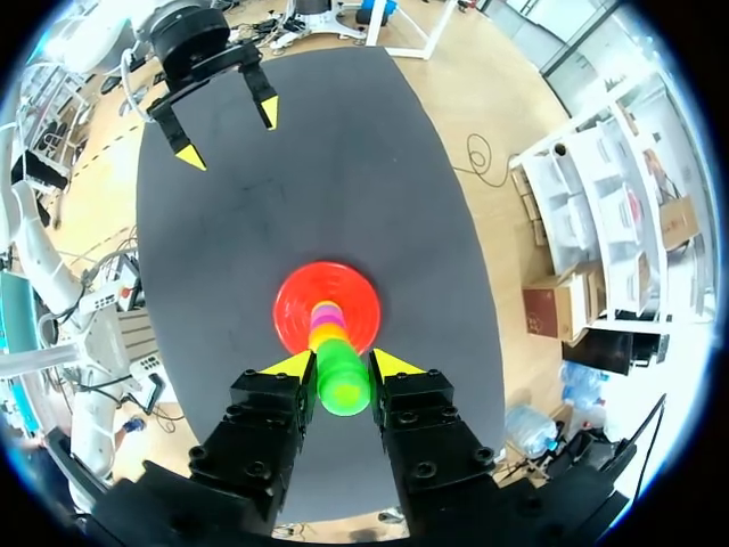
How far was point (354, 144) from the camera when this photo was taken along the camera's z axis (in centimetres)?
41.4

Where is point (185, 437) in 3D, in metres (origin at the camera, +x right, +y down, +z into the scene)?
(-1.027, 1.059, 0.932)

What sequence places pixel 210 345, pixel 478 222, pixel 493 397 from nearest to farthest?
pixel 210 345 < pixel 493 397 < pixel 478 222

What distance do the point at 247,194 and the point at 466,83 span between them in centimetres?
189.2

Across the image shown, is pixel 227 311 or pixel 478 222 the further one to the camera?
pixel 478 222

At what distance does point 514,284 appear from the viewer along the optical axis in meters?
1.224

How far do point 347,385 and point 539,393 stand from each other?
80.62 inches

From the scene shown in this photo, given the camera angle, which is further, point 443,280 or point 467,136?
point 467,136

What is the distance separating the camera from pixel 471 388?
405mm

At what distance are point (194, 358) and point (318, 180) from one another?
16.07 inches

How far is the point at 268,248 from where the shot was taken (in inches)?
15.34

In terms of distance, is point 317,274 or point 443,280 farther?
point 443,280

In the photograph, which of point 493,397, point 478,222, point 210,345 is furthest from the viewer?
point 478,222

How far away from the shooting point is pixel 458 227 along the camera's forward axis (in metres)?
0.422

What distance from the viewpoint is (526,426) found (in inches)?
38.88

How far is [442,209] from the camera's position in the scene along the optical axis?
16.60 inches

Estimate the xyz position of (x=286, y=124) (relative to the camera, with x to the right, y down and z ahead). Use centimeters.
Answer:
(-12.8, -27.9, 40.5)

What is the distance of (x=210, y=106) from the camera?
0.393 meters

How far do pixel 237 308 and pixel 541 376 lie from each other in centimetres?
196.3

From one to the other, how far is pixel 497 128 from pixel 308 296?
1.776 m

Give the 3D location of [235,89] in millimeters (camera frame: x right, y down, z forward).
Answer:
(-269, -411, 399)

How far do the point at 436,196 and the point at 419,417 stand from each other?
1.387ft

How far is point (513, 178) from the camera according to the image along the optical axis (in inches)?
49.78
